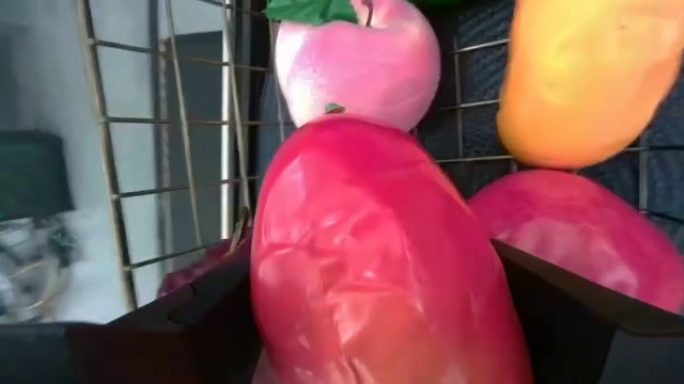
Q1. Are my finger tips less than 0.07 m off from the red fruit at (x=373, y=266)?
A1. Yes

